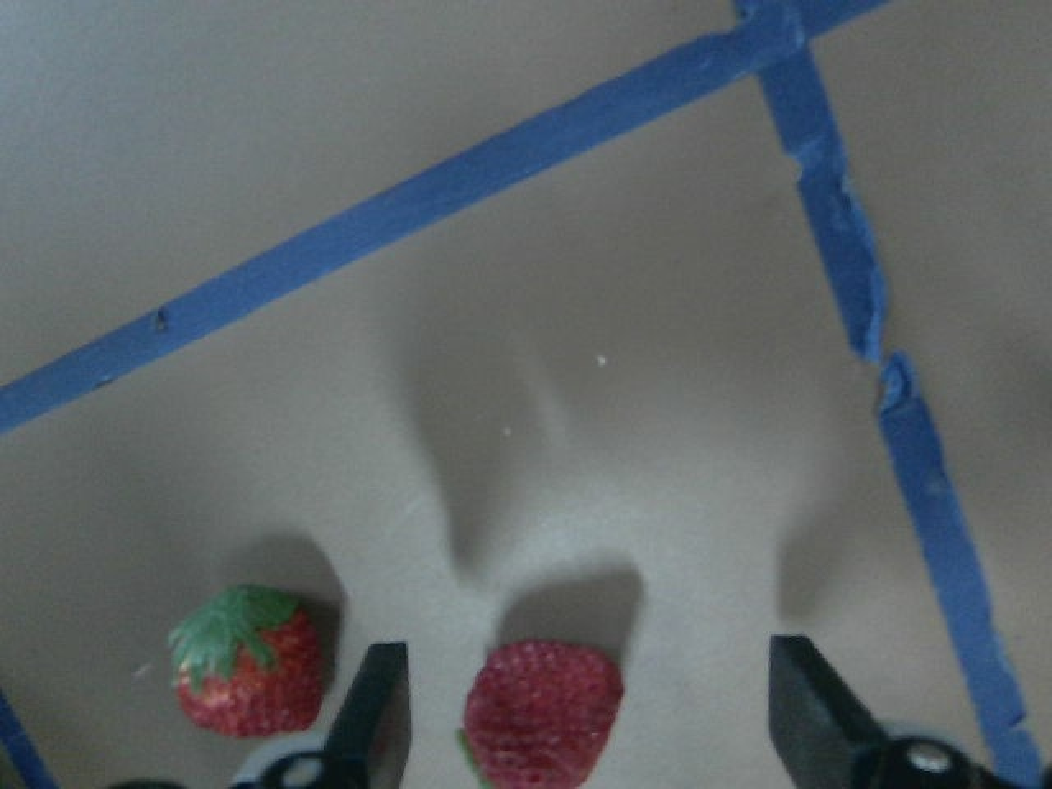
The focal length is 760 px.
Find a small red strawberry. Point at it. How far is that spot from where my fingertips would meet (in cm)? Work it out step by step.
Where the fingertips would meet: at (586, 672), depth ≈ 16.0 cm
Small red strawberry: at (247, 656), depth ≈ 15.9 cm
Forward = object depth - fingertip depth = 15.9 - 16.0 = -0.1 cm
Right of the fingertips ≈ -7.1 cm
Down from the fingertips ≈ -0.4 cm
Total distance = √(forward² + right² + down²) = √((-0.1)² + (-7.1)² + (-0.4)²) = 7.1 cm
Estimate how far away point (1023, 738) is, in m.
0.160
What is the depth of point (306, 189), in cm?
15.7
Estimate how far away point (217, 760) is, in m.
0.198
